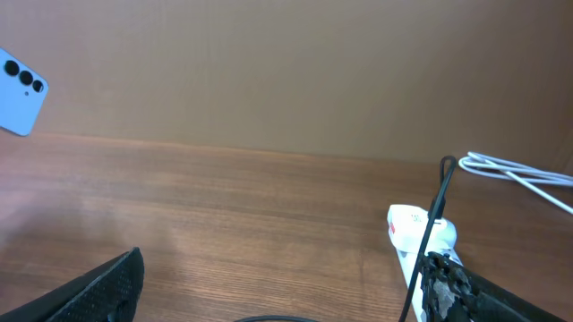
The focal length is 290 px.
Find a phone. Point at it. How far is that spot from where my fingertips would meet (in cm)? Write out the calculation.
Where the fingertips would meet: pixel (282, 267), depth: about 9.5 cm
Phone: pixel (22, 84), depth: about 29.0 cm
Forward = object depth - fingertip depth = 29.0 - 9.5 = 19.5 cm
Right of the fingertips: about -26.2 cm
Down from the fingertips: about -11.1 cm
Straight-line distance = sqrt(forward^2 + right^2 + down^2) = sqrt(19.5^2 + (-26.2)^2 + (-11.1)^2) = 34.5 cm
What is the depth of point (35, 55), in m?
0.61
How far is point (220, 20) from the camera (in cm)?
54.3
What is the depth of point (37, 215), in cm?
40.6
